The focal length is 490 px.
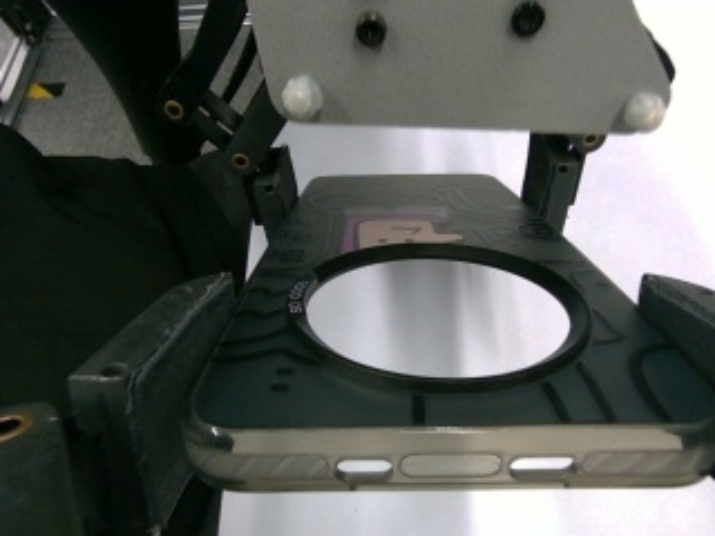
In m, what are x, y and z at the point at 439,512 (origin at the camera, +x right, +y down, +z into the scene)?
(0.032, 0.095, 0.187)

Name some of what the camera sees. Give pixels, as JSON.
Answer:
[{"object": "phone case", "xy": [454, 420]}]

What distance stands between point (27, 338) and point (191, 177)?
0.580 ft

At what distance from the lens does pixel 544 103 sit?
77 millimetres

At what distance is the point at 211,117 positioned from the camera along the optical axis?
0.145 metres

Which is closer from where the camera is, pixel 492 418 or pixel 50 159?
pixel 492 418

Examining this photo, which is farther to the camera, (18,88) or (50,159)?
(18,88)

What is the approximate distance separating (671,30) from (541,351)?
0.743ft

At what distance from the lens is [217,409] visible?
0.066 metres

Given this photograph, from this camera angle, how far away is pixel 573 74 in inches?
2.90

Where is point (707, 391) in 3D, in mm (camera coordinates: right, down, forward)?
(52, 18, 68)

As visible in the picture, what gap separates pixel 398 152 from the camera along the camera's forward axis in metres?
0.263

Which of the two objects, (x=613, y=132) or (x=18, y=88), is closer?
(x=613, y=132)

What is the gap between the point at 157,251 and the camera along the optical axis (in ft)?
0.975

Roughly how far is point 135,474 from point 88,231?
249mm

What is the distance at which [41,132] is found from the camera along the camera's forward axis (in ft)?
3.823

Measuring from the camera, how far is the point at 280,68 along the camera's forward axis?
0.075m

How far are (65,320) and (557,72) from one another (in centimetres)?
24.7
